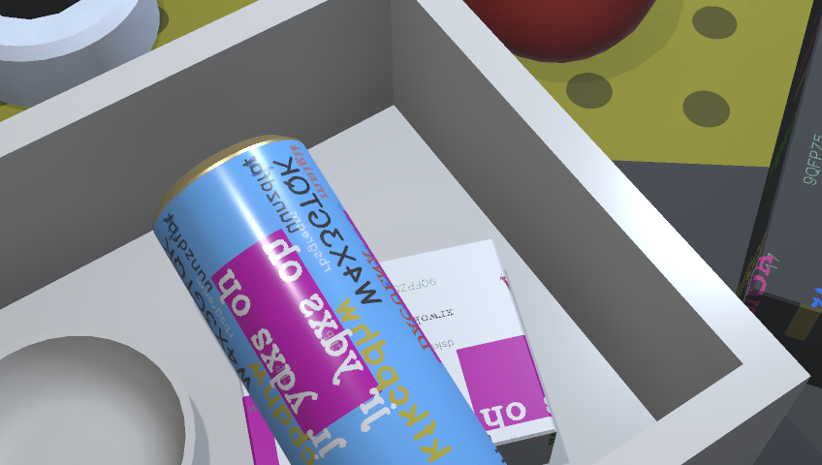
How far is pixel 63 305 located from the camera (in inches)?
16.04

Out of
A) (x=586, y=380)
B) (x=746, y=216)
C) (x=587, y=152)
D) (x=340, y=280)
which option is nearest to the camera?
(x=340, y=280)

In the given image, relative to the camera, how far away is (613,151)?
445 mm

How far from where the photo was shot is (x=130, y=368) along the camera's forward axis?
380 mm

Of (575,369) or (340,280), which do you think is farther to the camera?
(575,369)

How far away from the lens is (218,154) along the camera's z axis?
1.112 ft

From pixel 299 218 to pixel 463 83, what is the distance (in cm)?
8.4

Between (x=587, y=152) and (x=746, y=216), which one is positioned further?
(x=746, y=216)

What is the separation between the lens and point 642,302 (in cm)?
35.0

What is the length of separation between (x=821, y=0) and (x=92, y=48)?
27.4 cm

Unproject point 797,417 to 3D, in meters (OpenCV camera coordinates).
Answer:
(0.127, 0.061, 0.387)

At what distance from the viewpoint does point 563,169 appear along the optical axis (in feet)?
1.154

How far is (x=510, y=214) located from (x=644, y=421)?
83 millimetres

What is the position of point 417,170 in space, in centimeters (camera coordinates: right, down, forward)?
(0.2, -2.3, 43.7)

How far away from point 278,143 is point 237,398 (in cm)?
9.4

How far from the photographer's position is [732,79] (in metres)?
0.463

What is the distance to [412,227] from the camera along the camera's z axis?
1.390 ft

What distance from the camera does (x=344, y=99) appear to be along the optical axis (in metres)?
0.432

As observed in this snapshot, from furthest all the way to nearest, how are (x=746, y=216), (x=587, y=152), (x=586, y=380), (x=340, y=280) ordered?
(x=746, y=216) → (x=586, y=380) → (x=587, y=152) → (x=340, y=280)

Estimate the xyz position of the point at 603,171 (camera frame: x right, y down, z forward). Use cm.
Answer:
(5.7, -1.8, 34.8)

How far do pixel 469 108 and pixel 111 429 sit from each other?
0.515 ft

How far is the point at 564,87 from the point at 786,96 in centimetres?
8.7
